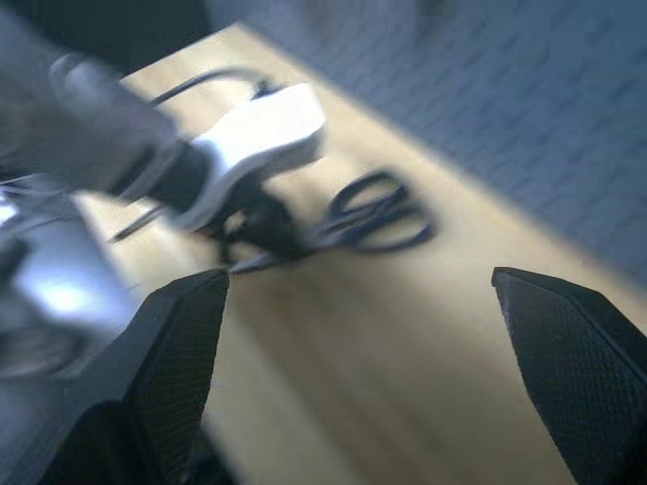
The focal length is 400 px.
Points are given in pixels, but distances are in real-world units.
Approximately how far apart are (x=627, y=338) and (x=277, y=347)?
0.818ft

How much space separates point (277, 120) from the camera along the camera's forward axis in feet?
0.760

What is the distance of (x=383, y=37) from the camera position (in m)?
0.347

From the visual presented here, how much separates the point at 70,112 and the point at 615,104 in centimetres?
28.7

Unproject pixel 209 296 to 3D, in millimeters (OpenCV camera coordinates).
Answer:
(-25, 12, 90)

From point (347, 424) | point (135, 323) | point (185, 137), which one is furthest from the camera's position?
point (347, 424)

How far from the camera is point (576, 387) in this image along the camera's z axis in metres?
0.072

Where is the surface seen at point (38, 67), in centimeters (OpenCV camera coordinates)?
(-11.9, -7.4, 16.7)

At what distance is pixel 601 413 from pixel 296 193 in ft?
1.057

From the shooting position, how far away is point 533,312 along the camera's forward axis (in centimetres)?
8.7

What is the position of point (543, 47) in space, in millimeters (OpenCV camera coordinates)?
(137, -118, 241)

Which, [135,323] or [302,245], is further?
[302,245]

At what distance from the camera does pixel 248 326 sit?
303 mm

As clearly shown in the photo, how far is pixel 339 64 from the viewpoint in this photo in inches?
16.71

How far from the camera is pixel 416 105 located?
364 mm

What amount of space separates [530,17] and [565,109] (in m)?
0.061

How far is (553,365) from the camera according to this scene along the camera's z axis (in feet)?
0.260

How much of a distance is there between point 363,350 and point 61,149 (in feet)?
0.723

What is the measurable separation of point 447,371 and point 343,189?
17.9 cm

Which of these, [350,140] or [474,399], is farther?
[350,140]

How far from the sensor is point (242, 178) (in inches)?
9.53

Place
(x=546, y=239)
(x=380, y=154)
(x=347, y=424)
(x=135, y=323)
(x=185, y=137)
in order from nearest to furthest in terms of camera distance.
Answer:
(x=135, y=323)
(x=185, y=137)
(x=347, y=424)
(x=546, y=239)
(x=380, y=154)
